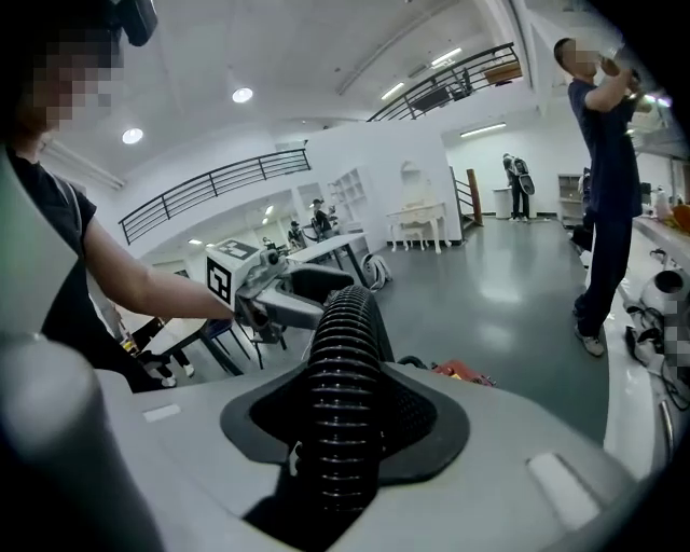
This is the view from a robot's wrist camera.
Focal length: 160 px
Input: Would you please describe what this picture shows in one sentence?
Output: A wide-angle view of a bright white room with a grey floor shows a black ribbed hose in the foreground, a person on each side, and tables and black railings in the background.
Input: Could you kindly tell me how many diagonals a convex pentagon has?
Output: A convex pentagon has five diagonals.
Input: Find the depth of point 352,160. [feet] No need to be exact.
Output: Point 352,160 sits 11 ft from the camera.
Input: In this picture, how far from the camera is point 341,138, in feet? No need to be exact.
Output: The camera sees point 341,138 at a depth of 10 ft.
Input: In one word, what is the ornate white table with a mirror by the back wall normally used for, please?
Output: Grooming
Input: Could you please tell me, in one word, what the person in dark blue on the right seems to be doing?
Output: Standing
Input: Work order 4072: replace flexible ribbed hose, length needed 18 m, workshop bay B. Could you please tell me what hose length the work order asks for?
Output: 18 m
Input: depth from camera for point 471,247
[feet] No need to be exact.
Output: Relative to the camera, point 471,247 sits at a depth of 7 ft.
